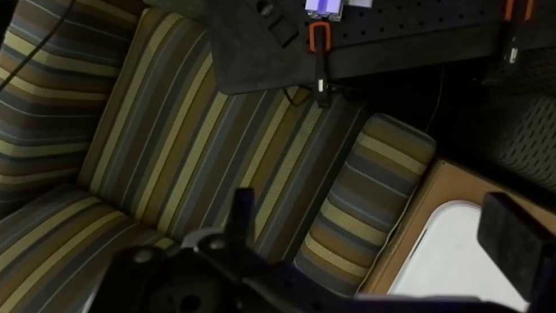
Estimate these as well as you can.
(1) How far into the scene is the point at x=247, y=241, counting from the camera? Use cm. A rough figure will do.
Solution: 13cm
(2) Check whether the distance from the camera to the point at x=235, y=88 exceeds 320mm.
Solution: yes
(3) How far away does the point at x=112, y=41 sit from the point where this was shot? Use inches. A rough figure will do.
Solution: 39in
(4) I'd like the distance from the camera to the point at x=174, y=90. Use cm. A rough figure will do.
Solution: 102cm
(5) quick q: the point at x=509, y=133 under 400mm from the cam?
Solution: no
